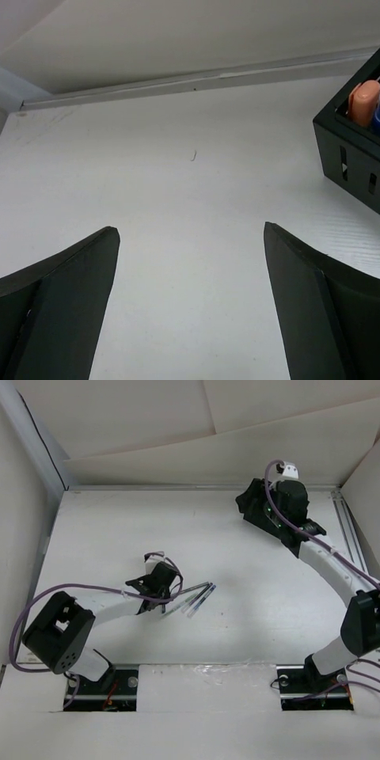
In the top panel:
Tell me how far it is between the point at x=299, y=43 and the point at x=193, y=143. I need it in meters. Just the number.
0.209
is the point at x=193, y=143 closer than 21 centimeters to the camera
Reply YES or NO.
NO
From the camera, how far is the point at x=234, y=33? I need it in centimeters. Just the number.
44.5
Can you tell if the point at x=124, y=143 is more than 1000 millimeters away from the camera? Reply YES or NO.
NO
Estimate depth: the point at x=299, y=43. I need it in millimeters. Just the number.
441
